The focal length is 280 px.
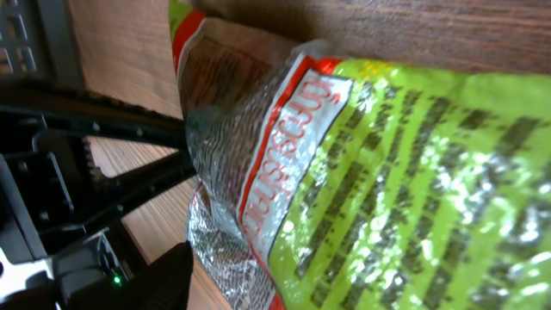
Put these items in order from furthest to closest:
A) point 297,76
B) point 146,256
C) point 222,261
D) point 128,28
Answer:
point 146,256
point 128,28
point 222,261
point 297,76

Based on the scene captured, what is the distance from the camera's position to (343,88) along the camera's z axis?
6.3cm

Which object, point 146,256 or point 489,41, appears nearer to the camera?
point 489,41

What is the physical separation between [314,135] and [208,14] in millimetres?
95

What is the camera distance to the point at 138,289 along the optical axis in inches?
2.46

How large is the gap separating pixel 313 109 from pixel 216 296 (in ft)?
0.634

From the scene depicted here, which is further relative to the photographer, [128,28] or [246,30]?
[128,28]

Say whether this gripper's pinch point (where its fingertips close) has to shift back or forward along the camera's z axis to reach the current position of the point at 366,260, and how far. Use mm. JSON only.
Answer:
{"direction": "back", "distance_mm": 39}

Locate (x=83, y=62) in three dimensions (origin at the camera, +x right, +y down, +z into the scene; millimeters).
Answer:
(-240, -116, 350)

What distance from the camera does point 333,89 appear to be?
0.065 meters

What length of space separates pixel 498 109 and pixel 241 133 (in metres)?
0.059

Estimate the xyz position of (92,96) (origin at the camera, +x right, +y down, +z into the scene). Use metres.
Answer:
(-0.074, -0.024, 0.114)

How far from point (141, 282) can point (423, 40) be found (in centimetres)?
8.8

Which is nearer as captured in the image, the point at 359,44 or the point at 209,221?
the point at 359,44

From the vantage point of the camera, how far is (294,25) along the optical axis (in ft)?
0.306

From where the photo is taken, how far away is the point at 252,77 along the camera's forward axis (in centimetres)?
8.9

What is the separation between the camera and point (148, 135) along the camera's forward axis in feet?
0.374

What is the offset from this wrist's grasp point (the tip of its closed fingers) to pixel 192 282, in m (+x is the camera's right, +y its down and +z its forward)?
(-0.071, 0.079, 0.151)

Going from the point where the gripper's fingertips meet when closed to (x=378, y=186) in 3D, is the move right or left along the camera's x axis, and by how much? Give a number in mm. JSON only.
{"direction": "right", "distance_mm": 21}

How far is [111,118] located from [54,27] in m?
0.353

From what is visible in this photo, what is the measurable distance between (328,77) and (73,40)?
0.419 metres

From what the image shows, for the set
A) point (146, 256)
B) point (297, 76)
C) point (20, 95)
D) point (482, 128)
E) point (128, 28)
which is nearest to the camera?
point (482, 128)

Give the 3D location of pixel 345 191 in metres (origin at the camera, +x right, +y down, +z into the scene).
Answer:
(0.016, 0.008, 0.060)

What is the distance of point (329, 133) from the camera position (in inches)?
2.49

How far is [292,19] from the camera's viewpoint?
9.3 cm

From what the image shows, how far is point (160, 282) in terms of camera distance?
6.8 centimetres

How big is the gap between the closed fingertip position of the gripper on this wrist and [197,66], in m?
0.075
